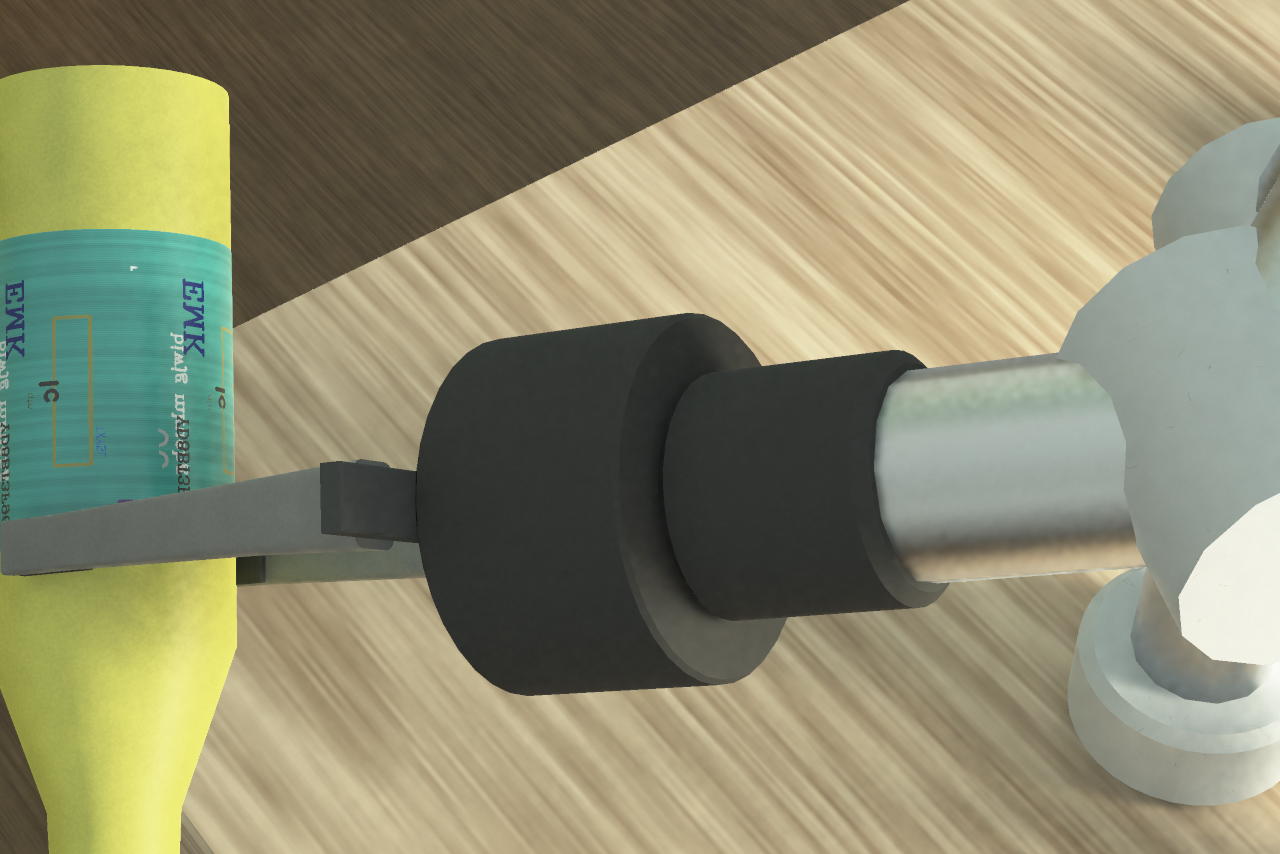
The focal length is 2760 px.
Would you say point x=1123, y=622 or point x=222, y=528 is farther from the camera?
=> point x=1123, y=622
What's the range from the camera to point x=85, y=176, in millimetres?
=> about 658 mm
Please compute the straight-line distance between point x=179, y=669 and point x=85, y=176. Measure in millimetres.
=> about 119 mm
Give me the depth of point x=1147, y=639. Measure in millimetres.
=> about 823 mm
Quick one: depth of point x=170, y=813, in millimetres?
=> about 662 mm
